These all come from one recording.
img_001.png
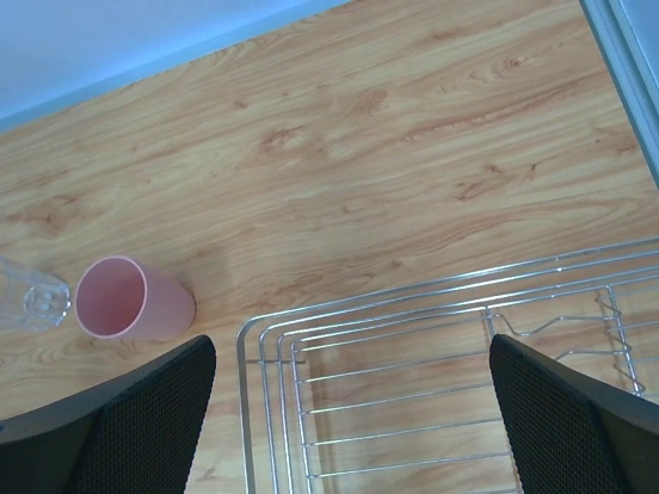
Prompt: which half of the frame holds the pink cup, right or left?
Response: Left

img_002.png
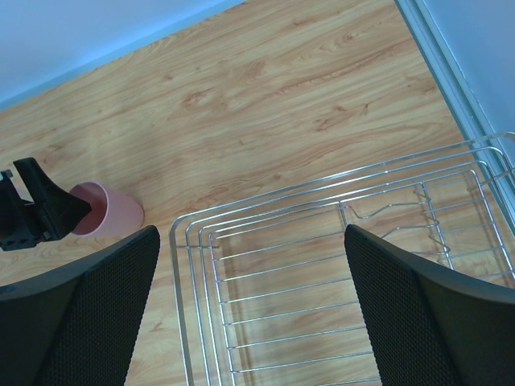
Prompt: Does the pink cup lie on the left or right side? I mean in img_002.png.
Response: Left

